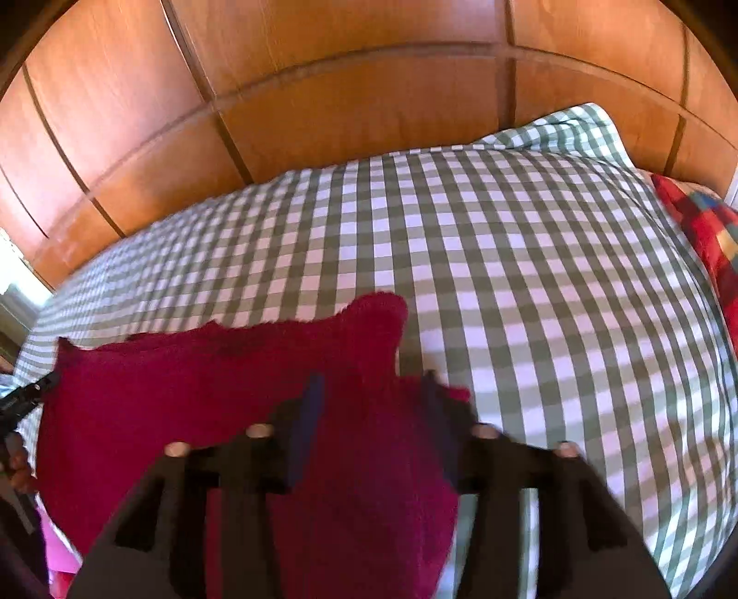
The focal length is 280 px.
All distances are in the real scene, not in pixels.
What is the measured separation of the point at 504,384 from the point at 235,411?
170 millimetres

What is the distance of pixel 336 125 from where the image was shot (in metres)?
0.312

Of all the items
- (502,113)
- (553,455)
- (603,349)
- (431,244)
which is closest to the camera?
(553,455)

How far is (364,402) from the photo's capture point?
160 mm

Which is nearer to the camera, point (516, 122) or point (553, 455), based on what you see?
point (553, 455)

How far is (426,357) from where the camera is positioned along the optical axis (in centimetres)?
17.1

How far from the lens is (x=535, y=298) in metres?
0.182

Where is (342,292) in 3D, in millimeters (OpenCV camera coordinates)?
(-20, -12, 216)

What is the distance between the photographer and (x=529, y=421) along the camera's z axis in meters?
0.137

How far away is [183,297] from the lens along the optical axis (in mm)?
261

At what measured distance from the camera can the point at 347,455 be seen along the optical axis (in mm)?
150

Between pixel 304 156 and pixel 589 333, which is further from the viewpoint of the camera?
pixel 304 156

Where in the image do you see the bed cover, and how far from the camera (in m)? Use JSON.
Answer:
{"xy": [554, 277], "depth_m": 0.188}

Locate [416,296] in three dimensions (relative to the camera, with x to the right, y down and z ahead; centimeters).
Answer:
(3.3, -0.8, 19.8)

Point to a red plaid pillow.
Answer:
(706, 231)

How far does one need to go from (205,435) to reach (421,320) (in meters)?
0.167

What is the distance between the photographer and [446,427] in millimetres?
86

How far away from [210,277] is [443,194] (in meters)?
0.247

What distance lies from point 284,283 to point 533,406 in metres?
0.207

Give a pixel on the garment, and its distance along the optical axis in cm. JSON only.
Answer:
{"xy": [185, 392], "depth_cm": 17.8}
